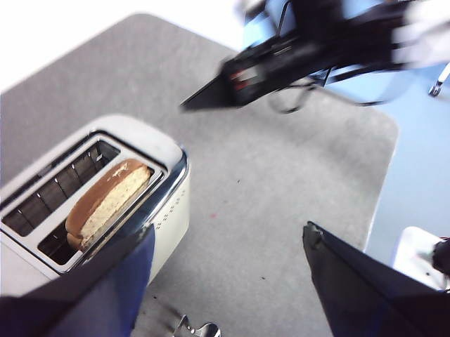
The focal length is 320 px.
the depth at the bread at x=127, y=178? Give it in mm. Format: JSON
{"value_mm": 329}

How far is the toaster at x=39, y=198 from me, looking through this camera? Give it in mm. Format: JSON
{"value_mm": 372}

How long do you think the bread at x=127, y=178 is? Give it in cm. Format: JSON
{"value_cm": 10.3}

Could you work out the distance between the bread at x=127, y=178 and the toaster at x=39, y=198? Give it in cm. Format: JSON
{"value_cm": 12.5}

